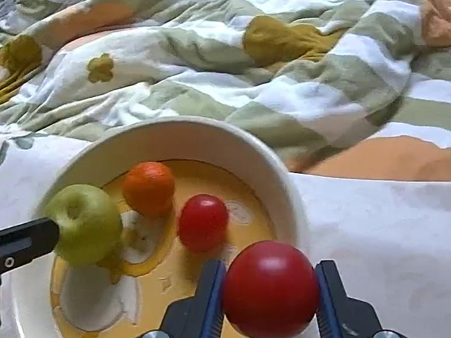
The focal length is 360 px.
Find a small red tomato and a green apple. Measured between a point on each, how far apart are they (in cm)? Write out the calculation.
Small red tomato: pixel (202, 222), depth ≈ 20.2 cm
Green apple: pixel (85, 222), depth ≈ 19.4 cm
Difference across the image ≈ 7.1 cm
Depth difference = 20.2 − 19.4 = 0.8 cm
Straight-line distance = √(difference across the image² + depth difference²) = √(7.1² + 0.8²) = 7.1 cm
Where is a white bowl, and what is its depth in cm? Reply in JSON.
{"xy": [290, 191], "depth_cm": 19.6}
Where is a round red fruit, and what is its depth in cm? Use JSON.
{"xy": [271, 289], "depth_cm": 10.0}
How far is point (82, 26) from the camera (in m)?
0.73
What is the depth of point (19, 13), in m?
0.81
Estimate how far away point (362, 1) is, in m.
0.64
